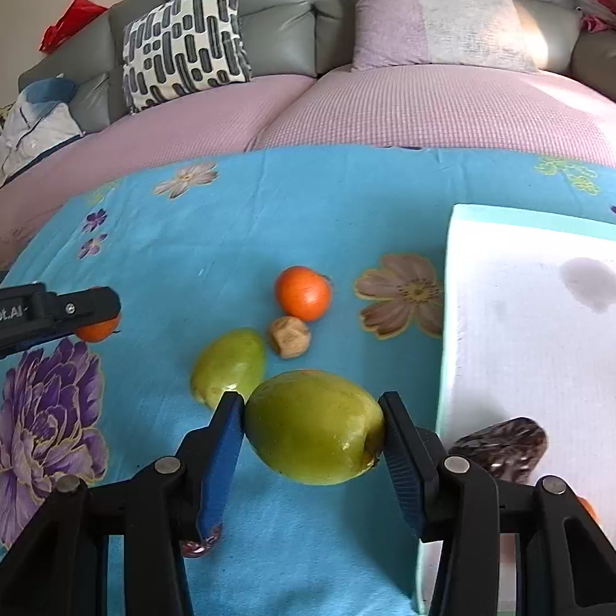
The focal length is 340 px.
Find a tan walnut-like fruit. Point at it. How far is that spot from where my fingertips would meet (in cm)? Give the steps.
Where the fingertips would meet: at (310, 406), depth ≈ 12.9 cm
Tan walnut-like fruit: at (289, 336), depth ≈ 19.0 cm
Ahead = object depth - fingertip depth = 19.0 - 12.9 = 6.1 cm
Right of the fingertips ≈ -1.1 cm
Down from the fingertips ≈ -2.3 cm
Straight-line distance = √(ahead² + right² + down²) = √(6.1² + (-1.1)² + (-2.3)²) = 6.6 cm
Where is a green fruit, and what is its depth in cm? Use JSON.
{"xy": [314, 428], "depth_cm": 9.6}
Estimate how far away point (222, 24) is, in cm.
62.7
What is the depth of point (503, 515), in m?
0.06
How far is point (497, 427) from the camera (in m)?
0.13
